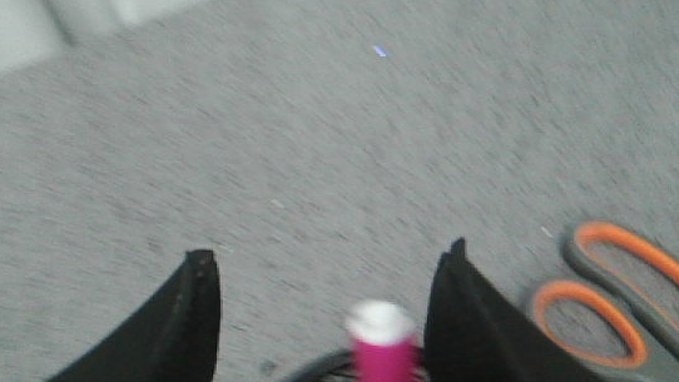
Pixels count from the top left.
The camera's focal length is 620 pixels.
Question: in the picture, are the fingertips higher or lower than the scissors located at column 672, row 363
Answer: In the picture, the fingertips appear higher than the scissors located at column 672, row 363.

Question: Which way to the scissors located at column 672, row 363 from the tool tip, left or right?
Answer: To center on the scissors located at column 672, row 363, the arm must translate right.

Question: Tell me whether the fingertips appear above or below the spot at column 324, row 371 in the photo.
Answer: In the photo, the fingertips are above the spot at column 324, row 371.

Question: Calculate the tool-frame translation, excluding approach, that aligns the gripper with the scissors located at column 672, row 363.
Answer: The sideways and vertical offset from the gripper's axis to the scissors located at column 672, row 363 is 13.5 centimeters right and 10.1 centimeters down.

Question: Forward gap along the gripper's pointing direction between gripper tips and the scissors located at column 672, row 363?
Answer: Measured along the approach axis, the fingertips are short of the scissors located at column 672, row 363 by 9.3 centimeters.

